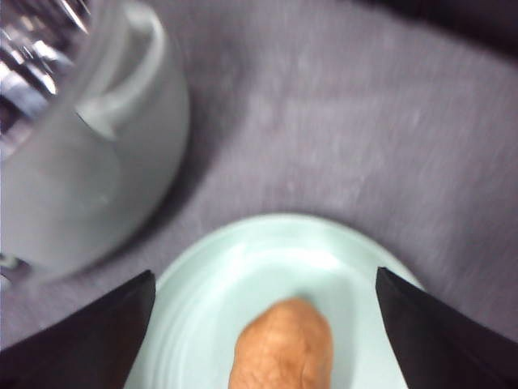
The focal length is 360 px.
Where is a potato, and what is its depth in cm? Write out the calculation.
Position in the image: (285, 348)
Edges: (237, 343), (332, 343)
Size in pixels = 332 − 237 = 95 px
Actual size ≈ 5.2 cm
Depth = focal length × actual size ÷ size in pixels = 360 × 5.2 ÷ 95 = 19.7 cm
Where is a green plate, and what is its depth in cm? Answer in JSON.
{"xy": [260, 261], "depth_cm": 26.0}
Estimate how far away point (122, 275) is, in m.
0.290
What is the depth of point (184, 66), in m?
0.367
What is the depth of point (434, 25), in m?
0.309
